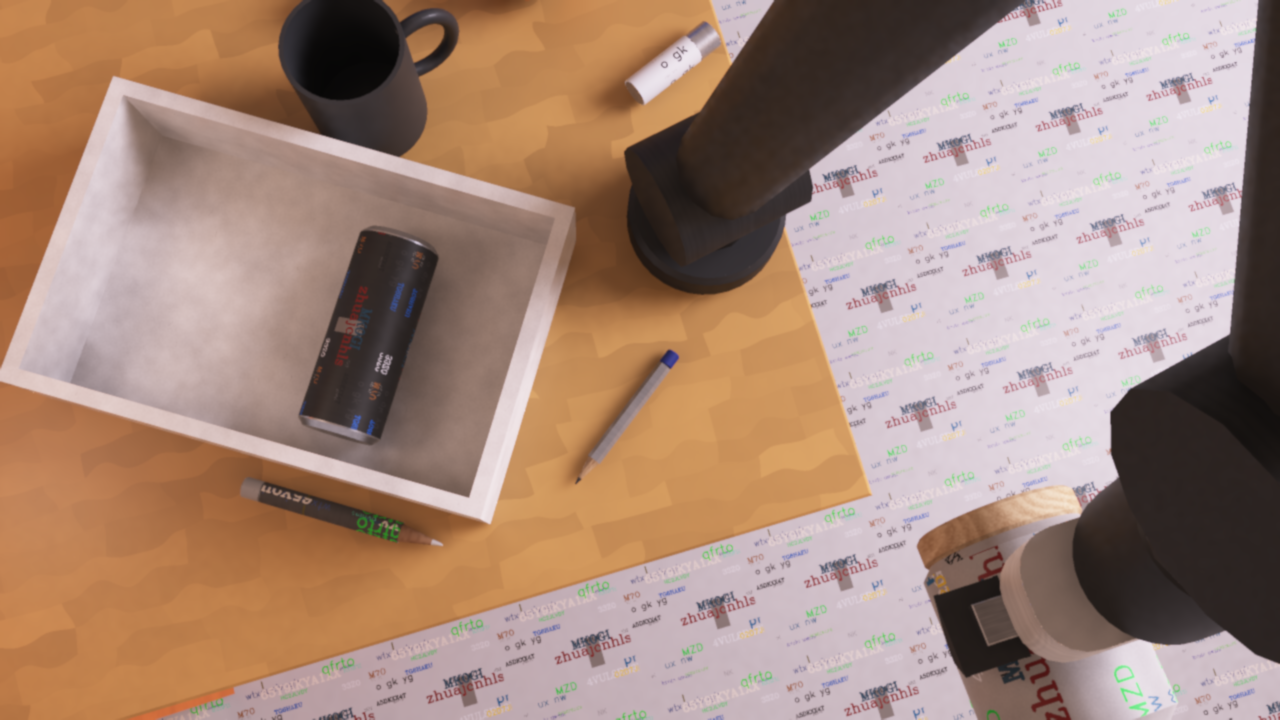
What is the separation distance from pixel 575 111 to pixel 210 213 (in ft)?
0.84

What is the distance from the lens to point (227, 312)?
82.2 centimetres

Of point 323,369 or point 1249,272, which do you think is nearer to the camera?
point 1249,272

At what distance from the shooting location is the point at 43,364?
76.7 cm

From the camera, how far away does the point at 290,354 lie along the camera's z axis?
818mm

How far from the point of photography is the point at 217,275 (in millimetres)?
826

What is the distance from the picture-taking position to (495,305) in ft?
2.72

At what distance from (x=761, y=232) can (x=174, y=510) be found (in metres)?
0.42

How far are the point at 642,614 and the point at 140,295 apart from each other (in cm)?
101.2

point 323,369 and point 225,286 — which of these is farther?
point 225,286

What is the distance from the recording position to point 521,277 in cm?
83.4

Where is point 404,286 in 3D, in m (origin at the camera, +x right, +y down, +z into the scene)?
(-0.149, -0.046, 0.781)

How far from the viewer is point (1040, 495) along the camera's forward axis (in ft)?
1.90

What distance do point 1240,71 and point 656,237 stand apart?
143.2cm

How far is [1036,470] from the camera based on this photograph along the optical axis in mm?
1749

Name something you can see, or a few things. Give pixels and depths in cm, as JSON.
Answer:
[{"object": "marker", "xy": [332, 512], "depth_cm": 79.1}, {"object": "mug", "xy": [359, 63], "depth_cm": 85.4}]

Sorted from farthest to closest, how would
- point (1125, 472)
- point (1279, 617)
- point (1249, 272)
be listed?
point (1125, 472)
point (1279, 617)
point (1249, 272)

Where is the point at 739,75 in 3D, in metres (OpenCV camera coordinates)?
(0.042, -0.121, 0.526)
